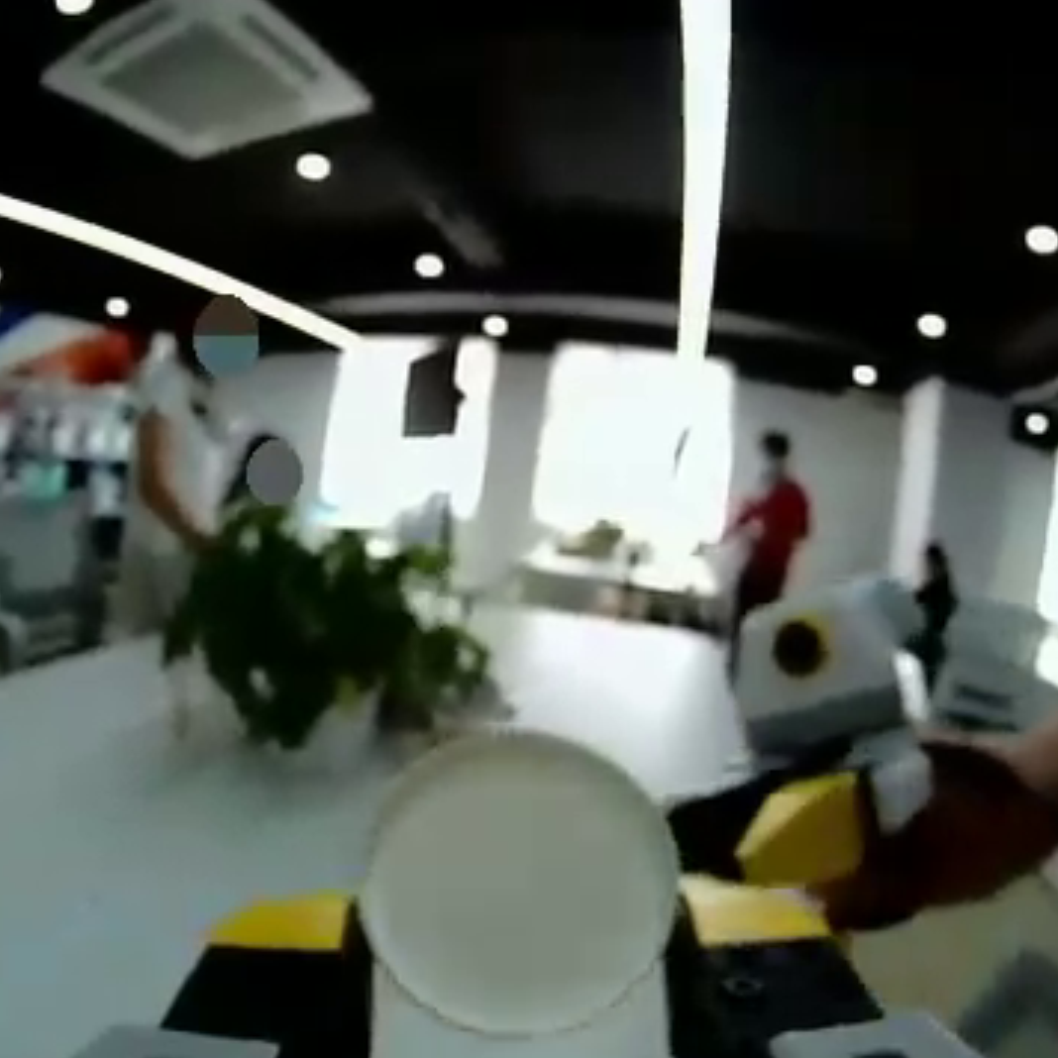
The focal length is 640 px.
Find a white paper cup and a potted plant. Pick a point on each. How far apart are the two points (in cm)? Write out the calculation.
White paper cup: pixel (521, 887), depth ≈ 9.4 cm
Potted plant: pixel (322, 634), depth ≈ 63.3 cm
Gap in the image plane ≈ 19.0 cm
Depth gap = 63.3 − 9.4 = 53.9 cm
Total distance = √(gap in the image plane² + depth gap²) = √(19.0² + 53.9²) = 57.2 cm
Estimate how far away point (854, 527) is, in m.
4.62
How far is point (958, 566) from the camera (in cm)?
384.7
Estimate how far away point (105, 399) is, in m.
4.41
